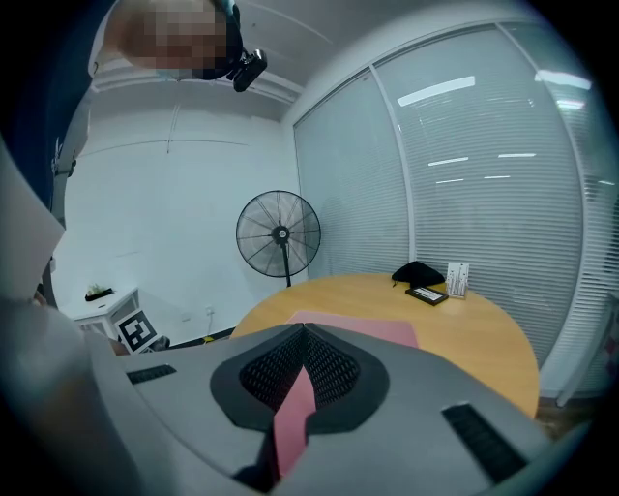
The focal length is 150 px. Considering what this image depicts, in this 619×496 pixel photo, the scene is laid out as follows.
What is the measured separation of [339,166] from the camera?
1.072 meters

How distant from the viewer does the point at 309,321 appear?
1.507 ft

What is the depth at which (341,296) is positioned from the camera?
0.622 metres

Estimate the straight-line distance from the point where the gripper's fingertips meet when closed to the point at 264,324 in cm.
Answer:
42.8

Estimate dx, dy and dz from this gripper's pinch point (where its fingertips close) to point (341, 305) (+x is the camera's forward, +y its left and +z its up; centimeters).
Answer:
(44.0, -14.6, -15.4)

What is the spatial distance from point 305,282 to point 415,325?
60.6 cm

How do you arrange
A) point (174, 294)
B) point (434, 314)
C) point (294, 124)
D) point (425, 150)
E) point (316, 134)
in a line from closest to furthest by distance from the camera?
1. point (434, 314)
2. point (425, 150)
3. point (174, 294)
4. point (316, 134)
5. point (294, 124)

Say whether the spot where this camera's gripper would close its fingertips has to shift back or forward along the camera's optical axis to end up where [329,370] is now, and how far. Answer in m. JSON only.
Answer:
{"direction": "back", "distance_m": 0.033}

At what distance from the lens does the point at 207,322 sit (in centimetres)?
119.6

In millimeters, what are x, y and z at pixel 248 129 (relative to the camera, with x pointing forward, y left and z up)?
(1278, 649, 1372)

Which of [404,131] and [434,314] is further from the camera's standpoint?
[404,131]

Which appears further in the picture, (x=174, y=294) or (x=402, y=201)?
(x=174, y=294)

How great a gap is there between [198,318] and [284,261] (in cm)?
101.5

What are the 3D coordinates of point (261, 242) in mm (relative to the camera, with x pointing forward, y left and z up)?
(1215, 383, 86)

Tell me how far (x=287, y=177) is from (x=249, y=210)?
726mm

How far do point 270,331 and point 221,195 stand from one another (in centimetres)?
149.7

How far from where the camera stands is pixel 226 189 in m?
1.243

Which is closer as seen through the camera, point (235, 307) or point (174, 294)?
point (174, 294)

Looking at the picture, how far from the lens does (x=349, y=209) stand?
3.582 ft

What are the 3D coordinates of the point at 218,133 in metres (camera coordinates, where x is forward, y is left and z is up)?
(1.118, 0.908, 1.230)

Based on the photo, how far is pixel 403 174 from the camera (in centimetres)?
72.9

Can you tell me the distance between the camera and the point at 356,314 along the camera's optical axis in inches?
18.49

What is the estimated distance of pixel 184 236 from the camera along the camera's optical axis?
106.9 centimetres

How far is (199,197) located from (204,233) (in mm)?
344

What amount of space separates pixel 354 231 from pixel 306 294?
2.198 feet

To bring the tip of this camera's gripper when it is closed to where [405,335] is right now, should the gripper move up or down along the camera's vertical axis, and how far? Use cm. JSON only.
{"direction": "down", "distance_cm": 17.2}

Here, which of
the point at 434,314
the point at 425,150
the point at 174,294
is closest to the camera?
the point at 434,314
